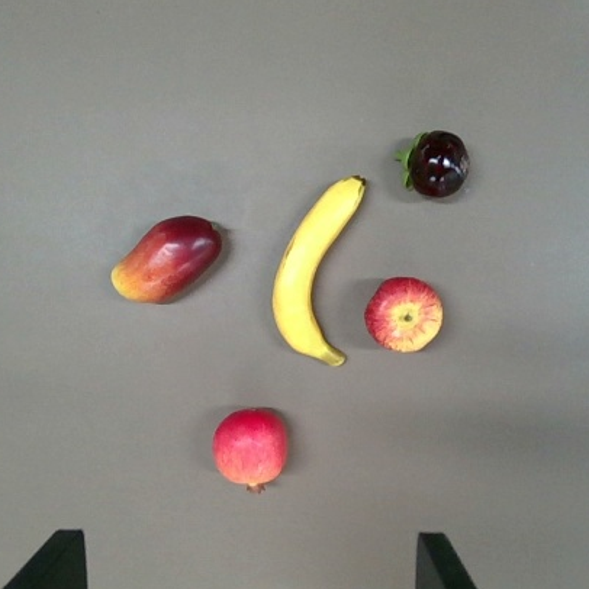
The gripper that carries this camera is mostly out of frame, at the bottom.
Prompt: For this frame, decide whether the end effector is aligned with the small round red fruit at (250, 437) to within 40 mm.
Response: Nope

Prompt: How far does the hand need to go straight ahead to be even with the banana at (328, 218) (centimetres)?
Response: Approx. 40.0 cm

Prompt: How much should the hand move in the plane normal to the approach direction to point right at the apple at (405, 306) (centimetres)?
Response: 12.1 cm right, 6.9 cm up

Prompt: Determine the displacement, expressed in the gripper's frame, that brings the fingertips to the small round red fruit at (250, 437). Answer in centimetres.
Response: 2.6 cm left, 6.1 cm down, 39.3 cm forward

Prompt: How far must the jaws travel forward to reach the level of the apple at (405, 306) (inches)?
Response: Approx. 14.6 in

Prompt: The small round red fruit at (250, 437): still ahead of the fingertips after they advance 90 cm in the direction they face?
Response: Nope

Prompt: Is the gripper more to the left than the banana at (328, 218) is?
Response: Yep

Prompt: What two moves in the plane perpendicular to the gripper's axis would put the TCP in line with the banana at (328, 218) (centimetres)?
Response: 5.1 cm right, 15.5 cm up

